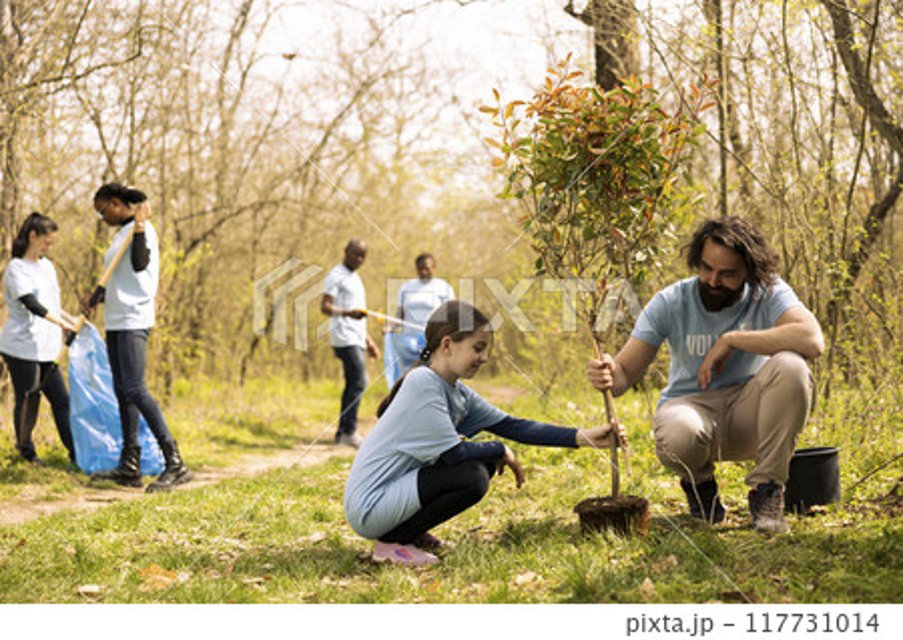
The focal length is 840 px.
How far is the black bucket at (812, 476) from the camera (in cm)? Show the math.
Edge pixels: (805, 448), (805, 513)
Physical span ~ 27.1 cm
Span in the image = 513 - 448 = 65 px
Depth = focal length * physical span / span in the image = 840 * 27.1 / 65 = 350.2 cm
